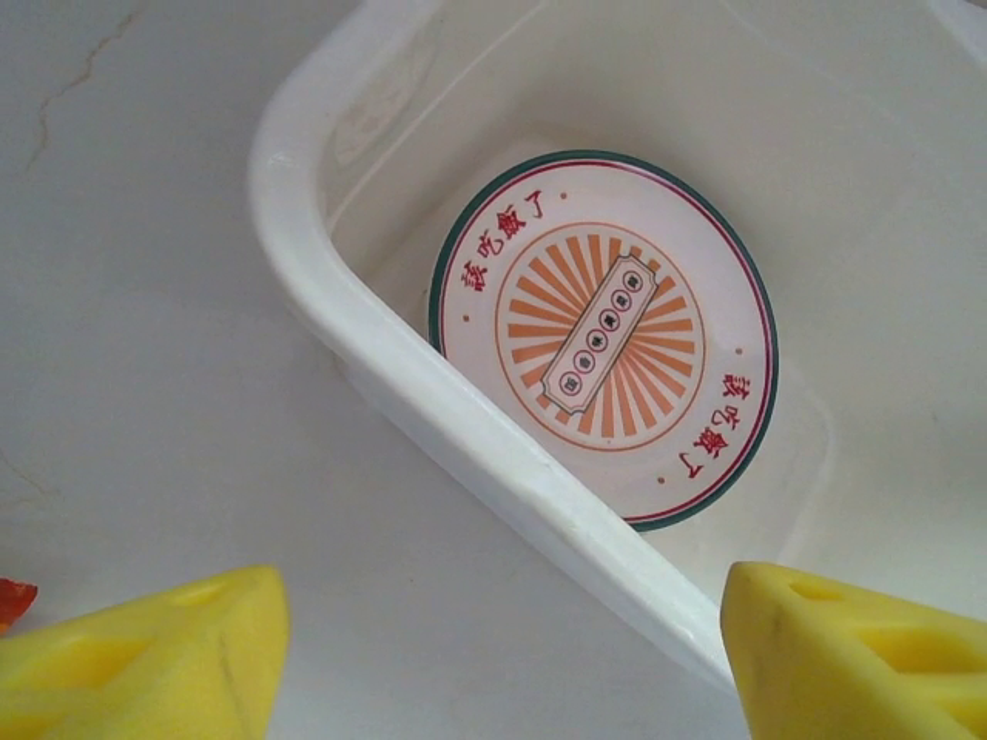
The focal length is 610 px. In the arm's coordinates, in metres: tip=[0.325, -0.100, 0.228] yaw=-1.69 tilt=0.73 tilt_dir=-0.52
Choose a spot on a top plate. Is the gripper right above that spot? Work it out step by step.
Top plate: at (597, 301)
Spot straight below the gripper: (358, 530)
Offset right in the image ~ 0.105 m
Offset up in the image ~ 0.107 m
Image right, in the arm's axes = (cos(yaw), sin(yaw)) = (cos(-1.69), sin(-1.69)) = (-0.119, -0.993)
Image up, in the arm's axes = (-sin(yaw), cos(yaw)) = (0.993, -0.119)
Move = offset right * image right + offset up * image up = 0.105 * (-0.119, -0.993) + 0.107 * (0.993, -0.119) = (0.094, -0.117) m
New position = tip + move = (0.325, -0.100) + (0.094, -0.117) = (0.419, -0.217) m
Length of the move = sqrt(0.094**2 + (-0.117)**2) = 0.150 m
Lined up (within 0.02 m)? 0.150 >= 0.02, so no
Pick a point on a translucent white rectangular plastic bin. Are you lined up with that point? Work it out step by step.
Translucent white rectangular plastic bin: at (827, 122)
Spot straight below the gripper: (358, 530)
Offset right in the image ~ 0.171 m
Offset up in the image ~ 0.167 m
Image right, in the arm's axes = (cos(yaw), sin(yaw)) = (cos(-1.69), sin(-1.69)) = (-0.119, -0.993)
Image up, in the arm's axes = (-sin(yaw), cos(yaw)) = (0.993, -0.119)
Move = offset right * image right + offset up * image up = 0.171 * (-0.119, -0.993) + 0.167 * (0.993, -0.119) = (0.145, -0.190) m
New position = tip + move = (0.325, -0.100) + (0.145, -0.190) = (0.470, -0.290) m
Length of the move = sqrt(0.145**2 + (-0.190)**2) = 0.239 m
Lined up (within 0.02 m)? 0.239 >= 0.02, so no
